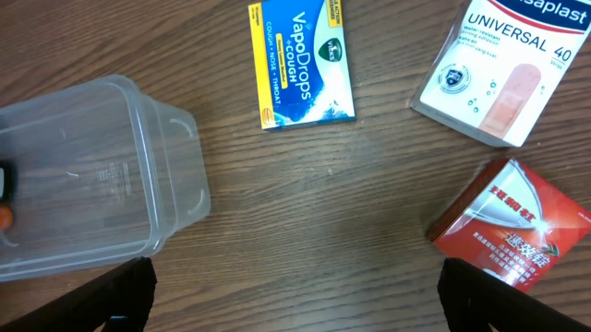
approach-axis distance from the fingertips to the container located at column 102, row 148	23.4 cm
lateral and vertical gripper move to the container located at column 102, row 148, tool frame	Left: 21.3 cm, down: 4.9 cm
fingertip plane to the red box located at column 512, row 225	10.8 cm
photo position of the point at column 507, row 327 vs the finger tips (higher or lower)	Lower
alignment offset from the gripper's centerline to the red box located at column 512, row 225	Right: 15.9 cm, down: 5.9 cm
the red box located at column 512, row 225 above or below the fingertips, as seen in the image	Above
